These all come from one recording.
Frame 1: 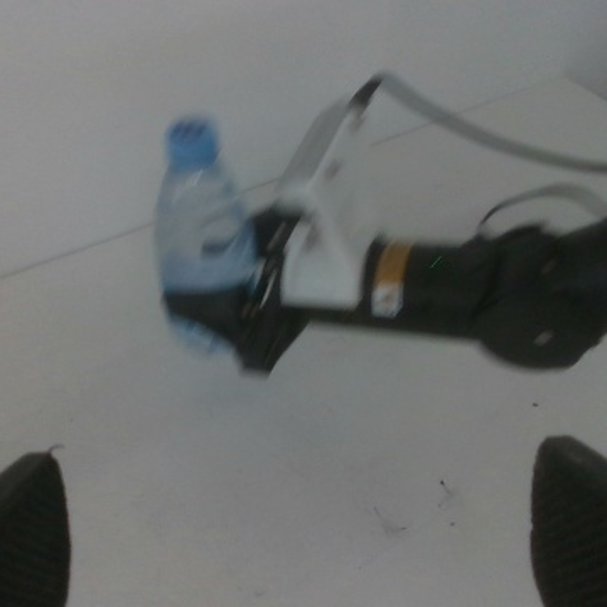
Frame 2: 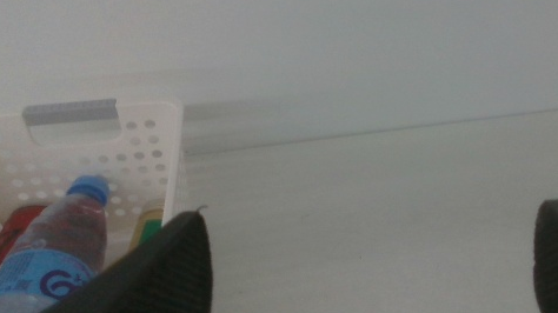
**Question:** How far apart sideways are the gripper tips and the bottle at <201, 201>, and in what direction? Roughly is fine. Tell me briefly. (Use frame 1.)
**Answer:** Should be 49 mm to the left.

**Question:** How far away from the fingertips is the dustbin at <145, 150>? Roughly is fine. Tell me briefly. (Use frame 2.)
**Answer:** About 413 mm.

